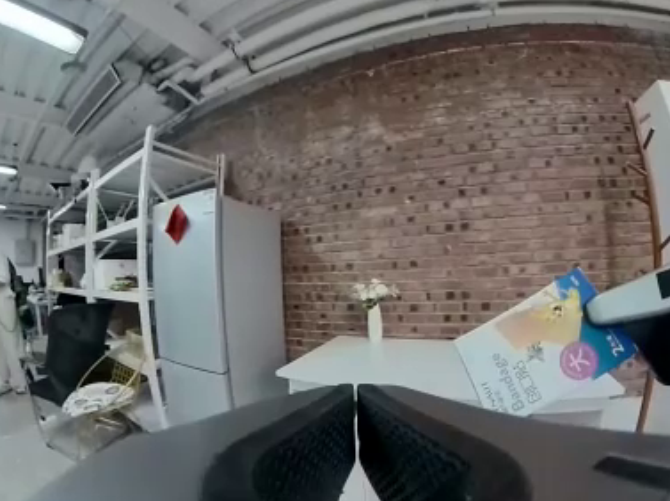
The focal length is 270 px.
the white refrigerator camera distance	45.0 inches
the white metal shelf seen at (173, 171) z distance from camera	66.5 inches
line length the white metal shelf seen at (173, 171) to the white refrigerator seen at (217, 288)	46.0 inches
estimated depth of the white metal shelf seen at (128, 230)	54.3 inches
